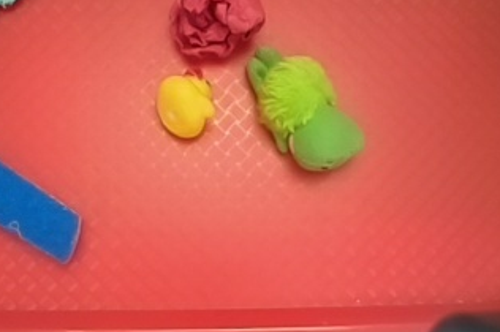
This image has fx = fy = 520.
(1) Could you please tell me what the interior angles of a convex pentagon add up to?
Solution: The interior angles of a convex pentagon add up to 540 degrees.
(2) Hey, how wide's the smooth yellow rubber duck seen at (185, 105)? Report lengths in centimetres. Roughly is fine. Answer in JSON.
Solution: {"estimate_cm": 3}
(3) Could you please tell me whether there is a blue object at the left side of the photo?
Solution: Yes, there is.
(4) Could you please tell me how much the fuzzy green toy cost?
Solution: Sorry, I can't tell its price.
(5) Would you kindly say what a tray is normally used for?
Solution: A tray is normally used for holding or carrying items.
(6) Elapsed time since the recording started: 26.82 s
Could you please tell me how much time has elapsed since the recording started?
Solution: 26.82 s
